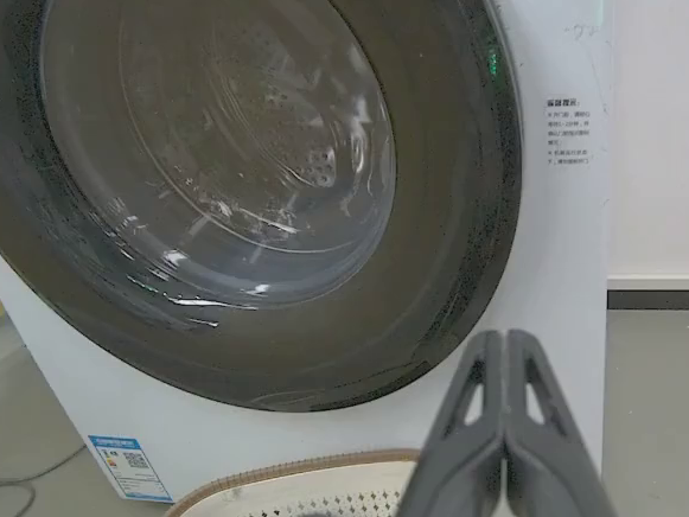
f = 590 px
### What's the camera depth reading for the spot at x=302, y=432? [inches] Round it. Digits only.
25

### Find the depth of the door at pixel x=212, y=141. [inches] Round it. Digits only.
22

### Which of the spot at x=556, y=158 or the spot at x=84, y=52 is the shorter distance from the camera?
spot at x=556, y=158

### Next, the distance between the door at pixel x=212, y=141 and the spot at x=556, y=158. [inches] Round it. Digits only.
12

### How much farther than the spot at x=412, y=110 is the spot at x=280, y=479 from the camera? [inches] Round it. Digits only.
8

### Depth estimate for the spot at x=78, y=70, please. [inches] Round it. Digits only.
22

